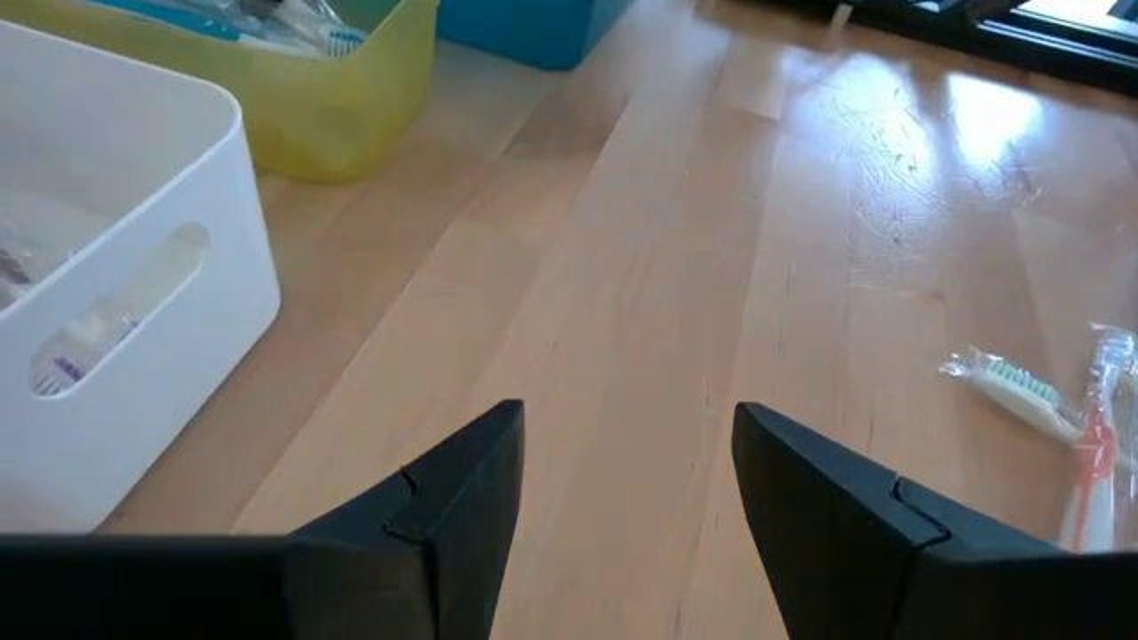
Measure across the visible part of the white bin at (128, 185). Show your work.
Real size: about 13.0 cm
Opposite edges: (139, 63), (139, 477)
Apparent size = 477 - 63 = 414 px
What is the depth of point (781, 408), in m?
0.23
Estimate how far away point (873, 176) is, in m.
0.34
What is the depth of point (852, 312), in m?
0.27
